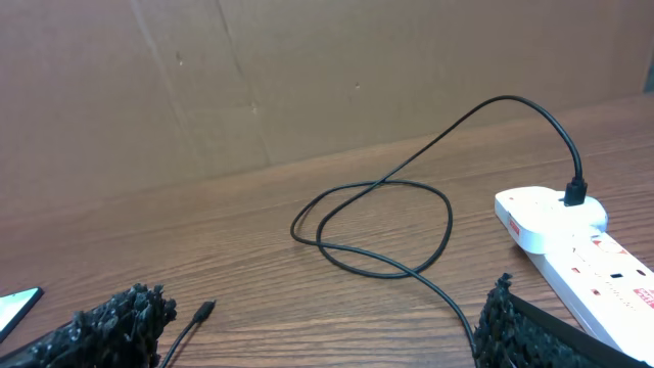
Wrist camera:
Input: Give the distance from the end effector fingertips to the white elongated power strip.
Output: 0.263 m
